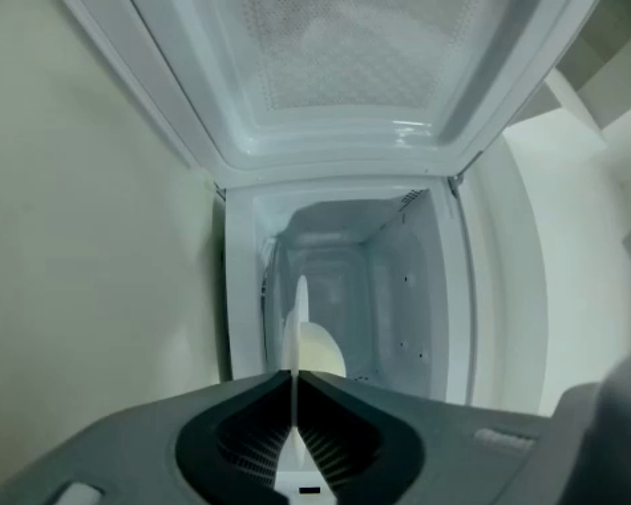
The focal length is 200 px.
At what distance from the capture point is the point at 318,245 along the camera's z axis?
0.424 m

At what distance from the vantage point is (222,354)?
7.19 inches

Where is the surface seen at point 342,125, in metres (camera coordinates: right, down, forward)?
(0.020, -0.090, 0.132)

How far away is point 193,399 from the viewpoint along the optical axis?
5.9 centimetres

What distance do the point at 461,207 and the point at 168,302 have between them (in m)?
0.273

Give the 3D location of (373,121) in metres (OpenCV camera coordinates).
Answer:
(0.042, -0.093, 0.129)

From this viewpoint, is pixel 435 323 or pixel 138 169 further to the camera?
pixel 435 323

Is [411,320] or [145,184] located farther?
[411,320]

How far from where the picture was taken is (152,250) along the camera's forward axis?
0.103 meters

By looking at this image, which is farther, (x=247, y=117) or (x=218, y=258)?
(x=218, y=258)

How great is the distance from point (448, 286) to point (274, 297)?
170 mm

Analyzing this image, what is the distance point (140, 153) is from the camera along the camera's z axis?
3.60 inches

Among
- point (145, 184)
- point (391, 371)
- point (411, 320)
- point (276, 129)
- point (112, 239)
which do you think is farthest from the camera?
point (391, 371)

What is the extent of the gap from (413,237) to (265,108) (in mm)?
210

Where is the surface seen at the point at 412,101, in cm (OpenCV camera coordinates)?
(6.6, -10.1, 11.3)

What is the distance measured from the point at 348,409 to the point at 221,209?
21.7 cm

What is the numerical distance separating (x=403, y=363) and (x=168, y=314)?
332 millimetres

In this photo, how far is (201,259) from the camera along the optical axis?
0.165 metres

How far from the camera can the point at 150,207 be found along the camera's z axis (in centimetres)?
10.4

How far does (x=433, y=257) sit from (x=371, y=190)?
0.092 meters

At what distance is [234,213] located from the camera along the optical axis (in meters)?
0.182

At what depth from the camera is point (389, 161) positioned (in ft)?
0.530

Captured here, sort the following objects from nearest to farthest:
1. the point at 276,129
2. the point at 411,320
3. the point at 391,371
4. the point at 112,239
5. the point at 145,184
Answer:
the point at 112,239
the point at 145,184
the point at 276,129
the point at 411,320
the point at 391,371
